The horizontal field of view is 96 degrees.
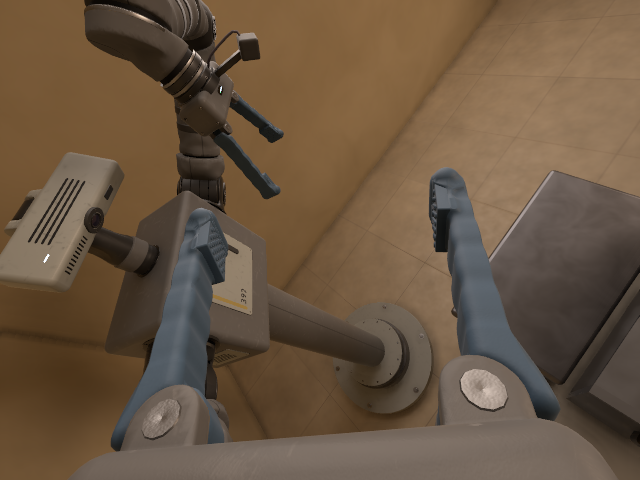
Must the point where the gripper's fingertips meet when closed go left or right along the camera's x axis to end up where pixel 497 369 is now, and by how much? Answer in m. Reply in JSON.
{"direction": "right", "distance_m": 0.040}

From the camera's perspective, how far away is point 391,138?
7.048ft

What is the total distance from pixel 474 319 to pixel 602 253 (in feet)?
2.29

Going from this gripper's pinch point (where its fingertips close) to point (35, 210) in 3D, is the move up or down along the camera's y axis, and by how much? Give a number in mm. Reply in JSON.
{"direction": "up", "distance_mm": 25}

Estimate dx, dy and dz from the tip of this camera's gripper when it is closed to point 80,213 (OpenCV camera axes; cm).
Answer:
(-35.2, -2.2, 24.9)

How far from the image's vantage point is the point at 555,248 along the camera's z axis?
59.8cm

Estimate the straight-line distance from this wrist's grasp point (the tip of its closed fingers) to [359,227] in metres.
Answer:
1.83

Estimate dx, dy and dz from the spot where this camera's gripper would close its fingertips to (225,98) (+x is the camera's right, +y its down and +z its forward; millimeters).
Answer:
(-133, -181, 229)

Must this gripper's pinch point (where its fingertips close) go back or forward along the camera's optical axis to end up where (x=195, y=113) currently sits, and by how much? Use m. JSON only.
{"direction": "forward", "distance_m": 0.199}

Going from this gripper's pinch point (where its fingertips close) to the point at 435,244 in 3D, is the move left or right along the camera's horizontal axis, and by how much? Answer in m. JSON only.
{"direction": "right", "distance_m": 0.056}

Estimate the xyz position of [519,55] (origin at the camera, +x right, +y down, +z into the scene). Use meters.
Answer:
(1.311, -1.213, 1.904)

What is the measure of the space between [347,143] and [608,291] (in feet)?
5.22

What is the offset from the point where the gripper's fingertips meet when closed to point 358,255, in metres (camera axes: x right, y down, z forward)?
(0.250, 0.118, 1.716)

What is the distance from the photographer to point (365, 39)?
65.42 inches

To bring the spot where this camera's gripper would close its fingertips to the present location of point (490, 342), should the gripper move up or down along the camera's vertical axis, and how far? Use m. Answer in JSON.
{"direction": "down", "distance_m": 0.044}

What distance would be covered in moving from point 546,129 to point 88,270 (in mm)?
2417

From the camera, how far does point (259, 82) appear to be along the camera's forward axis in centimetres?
140.2

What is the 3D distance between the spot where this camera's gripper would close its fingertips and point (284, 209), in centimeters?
166.4

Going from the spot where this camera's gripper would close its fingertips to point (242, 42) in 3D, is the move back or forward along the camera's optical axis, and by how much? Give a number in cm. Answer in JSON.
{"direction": "forward", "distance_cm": 17.7}

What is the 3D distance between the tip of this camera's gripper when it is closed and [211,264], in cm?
7.0
